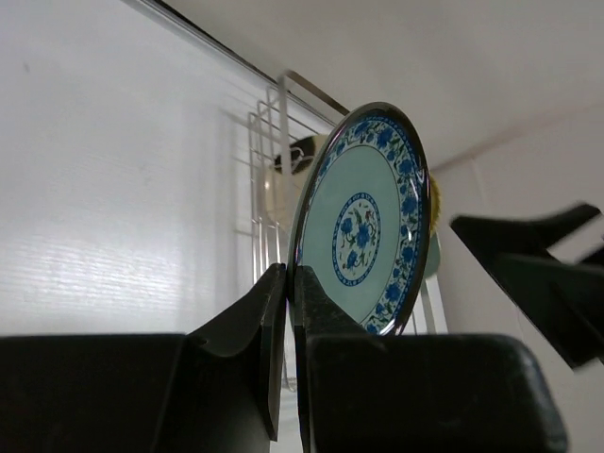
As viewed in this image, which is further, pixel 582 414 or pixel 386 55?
pixel 582 414

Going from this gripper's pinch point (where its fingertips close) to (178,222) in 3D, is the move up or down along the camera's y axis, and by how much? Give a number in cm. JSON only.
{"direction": "up", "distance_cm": 2.7}

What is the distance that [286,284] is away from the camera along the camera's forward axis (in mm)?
133

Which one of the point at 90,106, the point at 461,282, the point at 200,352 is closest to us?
the point at 200,352

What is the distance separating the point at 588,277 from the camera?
21.2 centimetres

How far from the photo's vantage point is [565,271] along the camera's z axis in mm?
216

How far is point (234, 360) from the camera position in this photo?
1.80 inches

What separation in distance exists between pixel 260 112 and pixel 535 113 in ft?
2.202

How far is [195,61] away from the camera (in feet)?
1.686

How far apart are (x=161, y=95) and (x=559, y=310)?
1.493 ft

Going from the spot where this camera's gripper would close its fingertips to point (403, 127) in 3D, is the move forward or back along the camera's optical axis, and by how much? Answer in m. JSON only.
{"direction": "forward", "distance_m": 0.032}

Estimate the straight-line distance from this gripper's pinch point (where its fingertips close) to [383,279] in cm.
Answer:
7.0

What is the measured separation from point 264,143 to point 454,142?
570 mm

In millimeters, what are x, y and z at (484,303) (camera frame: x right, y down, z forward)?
(435, 173, 888)

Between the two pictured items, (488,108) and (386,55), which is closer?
(386,55)

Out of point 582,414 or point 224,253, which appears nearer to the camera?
point 224,253

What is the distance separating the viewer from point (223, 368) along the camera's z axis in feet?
0.144

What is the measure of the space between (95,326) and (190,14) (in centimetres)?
45.0

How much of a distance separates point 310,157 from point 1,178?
13.49 inches

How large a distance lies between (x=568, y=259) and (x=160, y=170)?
83.3 centimetres

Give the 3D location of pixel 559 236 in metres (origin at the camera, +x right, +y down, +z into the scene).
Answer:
(0.216, 0.004, 0.309)

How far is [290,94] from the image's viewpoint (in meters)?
0.693

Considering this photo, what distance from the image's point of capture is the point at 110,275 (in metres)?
0.344

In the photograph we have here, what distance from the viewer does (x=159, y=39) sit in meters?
0.474

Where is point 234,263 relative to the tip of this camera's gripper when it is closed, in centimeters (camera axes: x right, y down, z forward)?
(-8.1, 2.3, 30.9)

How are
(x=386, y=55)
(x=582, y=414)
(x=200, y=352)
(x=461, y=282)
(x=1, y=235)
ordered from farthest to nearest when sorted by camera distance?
1. (x=461, y=282)
2. (x=582, y=414)
3. (x=386, y=55)
4. (x=1, y=235)
5. (x=200, y=352)

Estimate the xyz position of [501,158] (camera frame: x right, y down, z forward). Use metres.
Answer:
(0.500, -0.187, 0.930)
